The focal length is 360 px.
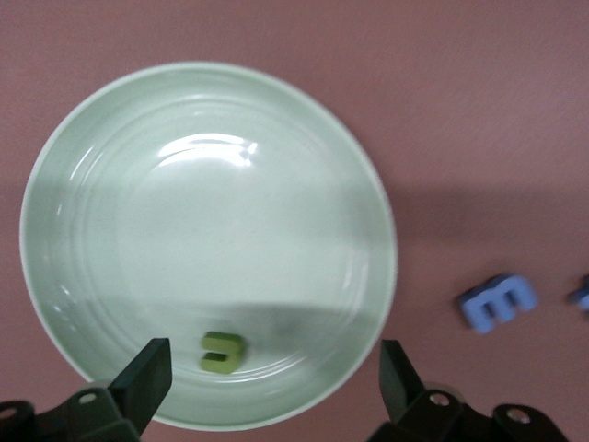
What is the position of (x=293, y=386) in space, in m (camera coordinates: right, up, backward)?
(-0.003, -0.094, -0.208)

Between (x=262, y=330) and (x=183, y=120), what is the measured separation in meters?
0.13

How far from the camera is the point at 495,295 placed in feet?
0.67

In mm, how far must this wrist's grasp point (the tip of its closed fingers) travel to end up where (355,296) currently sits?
60

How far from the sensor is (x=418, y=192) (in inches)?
7.97

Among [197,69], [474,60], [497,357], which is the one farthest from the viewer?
[497,357]

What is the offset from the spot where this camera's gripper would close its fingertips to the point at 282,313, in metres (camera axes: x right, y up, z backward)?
(0.002, 0.009, -0.049)

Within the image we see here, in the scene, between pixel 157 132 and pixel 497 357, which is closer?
pixel 157 132

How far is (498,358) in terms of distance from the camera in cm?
21.9

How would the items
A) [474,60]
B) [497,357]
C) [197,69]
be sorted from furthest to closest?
[497,357], [474,60], [197,69]

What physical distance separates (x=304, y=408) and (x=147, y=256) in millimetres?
125

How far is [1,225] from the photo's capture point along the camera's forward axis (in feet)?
0.71

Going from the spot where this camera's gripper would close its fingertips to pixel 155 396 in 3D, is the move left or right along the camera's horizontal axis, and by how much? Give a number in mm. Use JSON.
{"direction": "left", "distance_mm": 44}

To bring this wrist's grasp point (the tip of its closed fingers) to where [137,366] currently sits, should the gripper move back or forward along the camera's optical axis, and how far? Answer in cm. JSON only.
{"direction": "back", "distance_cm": 4.0}

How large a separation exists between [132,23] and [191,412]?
0.731 feet

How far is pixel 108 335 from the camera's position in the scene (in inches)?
8.48

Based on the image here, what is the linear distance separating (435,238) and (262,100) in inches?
4.87

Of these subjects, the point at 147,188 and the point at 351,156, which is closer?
the point at 351,156

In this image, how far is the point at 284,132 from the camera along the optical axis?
19.1 cm

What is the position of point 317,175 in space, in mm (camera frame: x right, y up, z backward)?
(11, 27, -196)

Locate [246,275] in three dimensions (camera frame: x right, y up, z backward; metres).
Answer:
(-0.030, -0.030, -0.210)

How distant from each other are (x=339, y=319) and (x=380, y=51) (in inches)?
5.91

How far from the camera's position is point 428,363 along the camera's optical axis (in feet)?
0.73

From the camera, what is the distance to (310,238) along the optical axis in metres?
0.20

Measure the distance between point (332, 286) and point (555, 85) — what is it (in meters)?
0.16

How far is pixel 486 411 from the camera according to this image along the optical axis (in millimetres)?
226

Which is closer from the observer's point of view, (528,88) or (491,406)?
(528,88)
